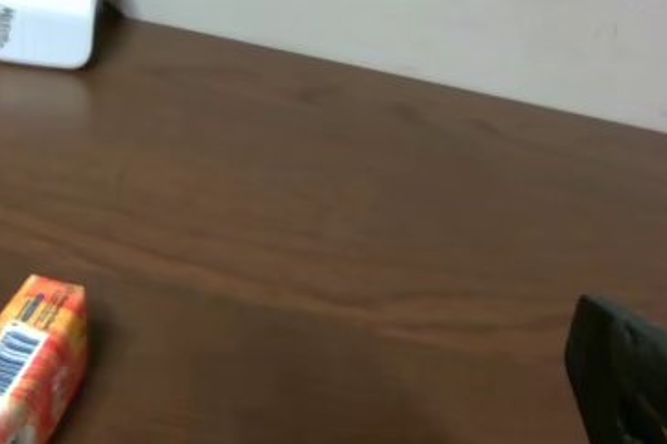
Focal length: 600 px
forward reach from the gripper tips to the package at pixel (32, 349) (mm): 90
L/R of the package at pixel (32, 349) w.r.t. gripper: left
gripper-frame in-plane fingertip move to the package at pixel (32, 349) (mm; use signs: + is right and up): (-82, -87)
